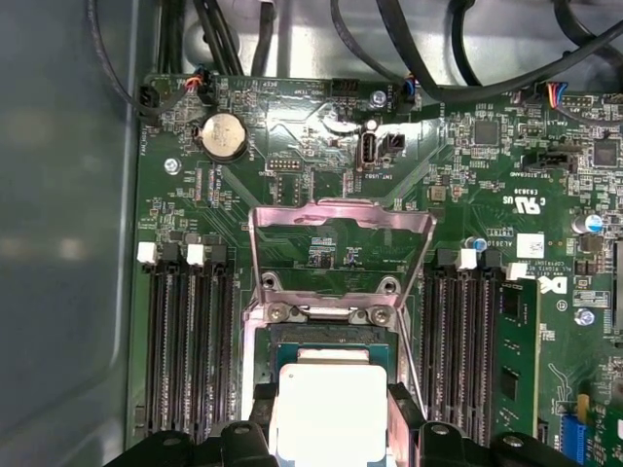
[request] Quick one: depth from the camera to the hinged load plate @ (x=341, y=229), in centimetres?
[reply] roughly 17.9 centimetres
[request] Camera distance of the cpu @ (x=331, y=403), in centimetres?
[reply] roughly 14.6 centimetres
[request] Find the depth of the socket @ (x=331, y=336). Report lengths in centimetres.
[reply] roughly 15.9 centimetres
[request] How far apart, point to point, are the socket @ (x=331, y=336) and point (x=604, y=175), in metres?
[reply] roughly 0.151 metres
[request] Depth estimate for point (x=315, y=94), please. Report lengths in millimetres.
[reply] roughly 181 millimetres
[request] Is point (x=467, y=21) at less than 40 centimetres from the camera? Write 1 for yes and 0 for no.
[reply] 1
